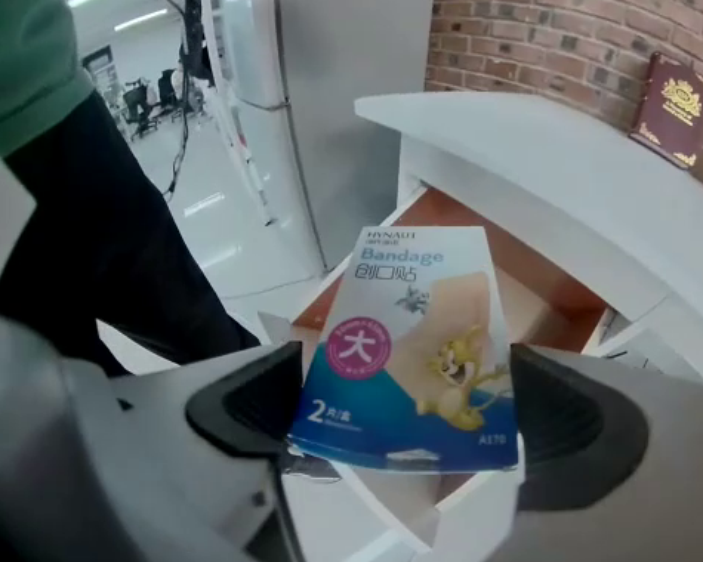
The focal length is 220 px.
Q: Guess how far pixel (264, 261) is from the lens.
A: Around 1.55 m
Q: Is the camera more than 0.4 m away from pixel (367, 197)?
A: Yes
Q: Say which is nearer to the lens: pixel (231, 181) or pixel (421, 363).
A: Pixel (421, 363)
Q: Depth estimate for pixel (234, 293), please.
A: Around 1.45 m
